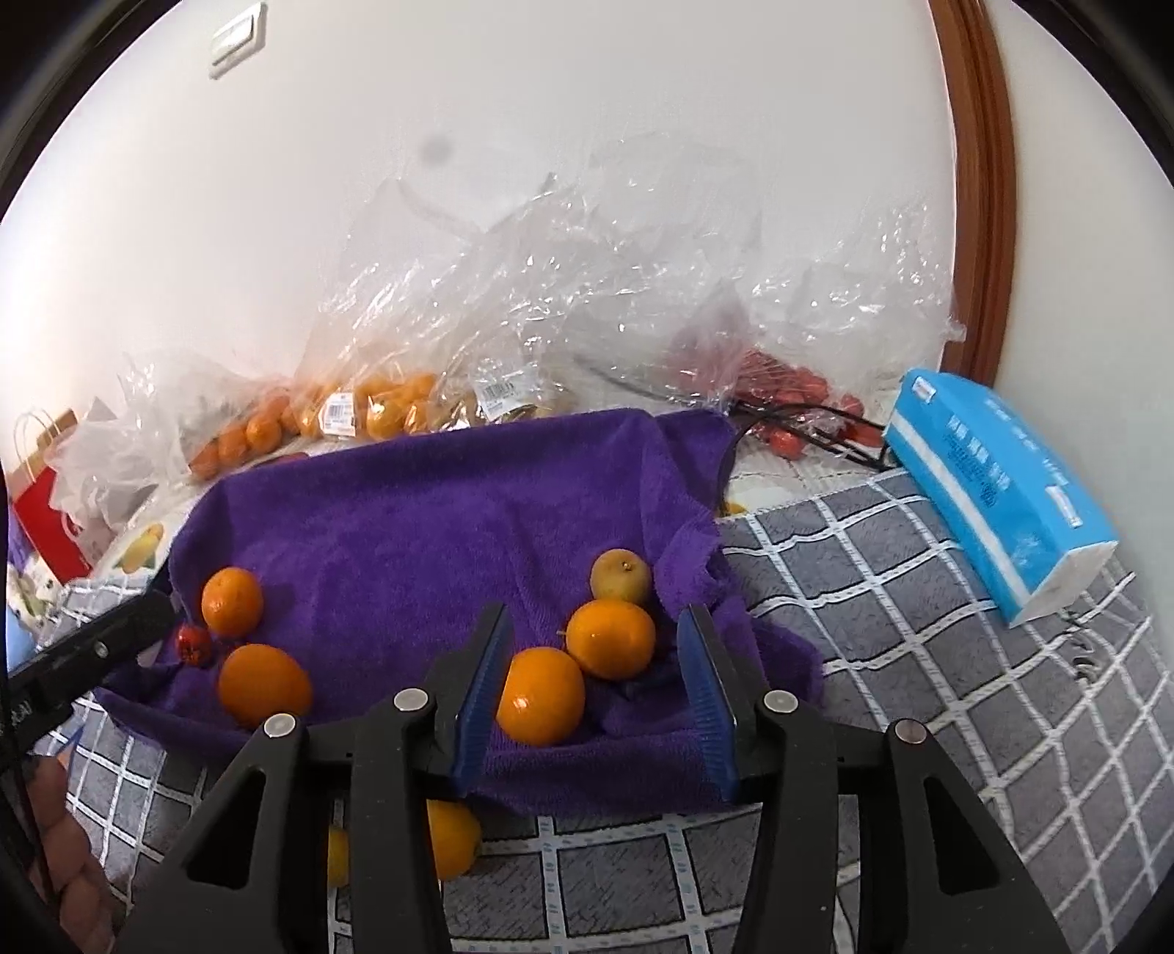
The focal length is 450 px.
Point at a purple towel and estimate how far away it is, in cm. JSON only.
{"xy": [411, 529], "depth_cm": 25.0}
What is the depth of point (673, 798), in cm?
11.7
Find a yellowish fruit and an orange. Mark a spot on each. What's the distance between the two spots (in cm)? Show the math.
Yellowish fruit: pixel (621, 574), depth ≈ 17.9 cm
Orange: pixel (610, 638), depth ≈ 15.3 cm
Gap in the image plane ≈ 1.9 cm
Depth gap = 17.9 − 15.3 = 2.6 cm
Straight-line distance = √(gap in the image plane² + depth gap²) = √(1.9² + 2.6²) = 3.2 cm
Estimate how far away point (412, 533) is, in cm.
24.6
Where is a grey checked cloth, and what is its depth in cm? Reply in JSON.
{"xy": [918, 623], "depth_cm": 15.9}
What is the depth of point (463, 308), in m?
0.33
